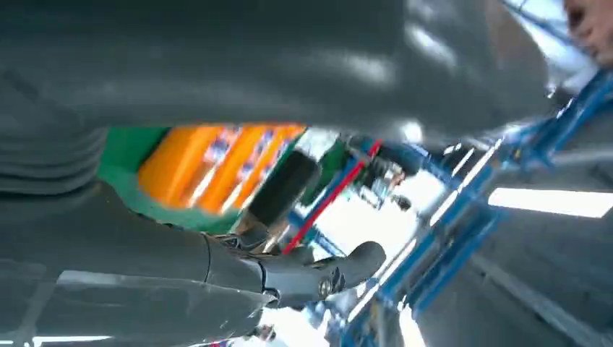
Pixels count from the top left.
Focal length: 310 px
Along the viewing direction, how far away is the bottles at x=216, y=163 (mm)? 418 mm, roughly.
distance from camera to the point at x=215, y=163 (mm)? 415 mm.
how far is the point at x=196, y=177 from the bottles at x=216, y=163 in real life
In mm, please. Approximately 32 mm.
